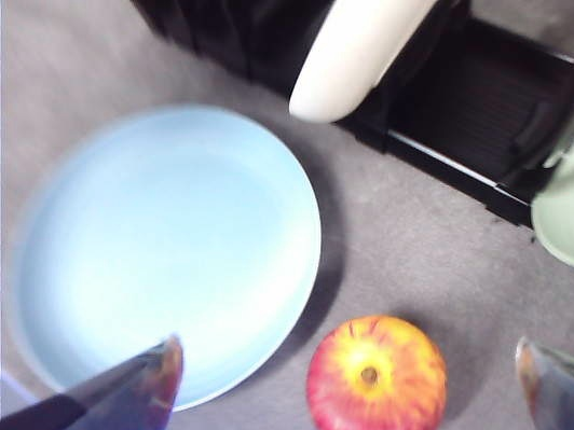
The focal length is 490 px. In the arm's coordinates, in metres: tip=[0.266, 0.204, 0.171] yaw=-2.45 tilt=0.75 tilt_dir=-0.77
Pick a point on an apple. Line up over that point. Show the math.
Apple: pixel (374, 387)
Spot straight below the gripper: (372, 390)
Gap right in the image ≈ 0.001 m
Gap up in the image ≈ 0.002 m
Image right, in the arm's axes = (cos(yaw), sin(yaw)) = (cos(-2.45), sin(-2.45)) = (-0.770, -0.638)
Image up, in the arm's axes = (-sin(yaw), cos(yaw)) = (0.638, -0.770)
Move = gap right × image right + gap up × image up = 0.001 × (-0.770, -0.638) + 0.002 × (0.638, -0.770) = (0.001, -0.002) m
Goal = tip + move = (0.266, 0.204) + (0.001, -0.002) = (0.267, 0.202) m
Length of the move = √(0.001² + (-0.002)²) = 0.002 m
Already lined up (within 0.02 m)? 0.002 < 0.02, so yes
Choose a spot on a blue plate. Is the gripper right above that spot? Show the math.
Blue plate: pixel (161, 253)
Spot straight below the gripper: (372, 390)
Gap right in the image ≈ -0.142 m
Gap up in the image ≈ 0.094 m
Image right, in the arm's axes = (cos(yaw), sin(yaw)) = (cos(-2.45), sin(-2.45)) = (-0.770, -0.638)
Image up, in the arm's axes = (-sin(yaw), cos(yaw)) = (0.638, -0.770)
Move = gap right × image right + gap up × image up = -0.142 × (-0.770, -0.638) + 0.094 × (0.638, -0.770) = (0.169, 0.018) m
Goal = tip + move = (0.266, 0.204) + (0.169, 0.018) = (0.435, 0.222) m
Length of the move = √(0.169² + 0.018²) = 0.170 m
Lined up (within 0.02 m)? 0.170 ≥ 0.02, so no
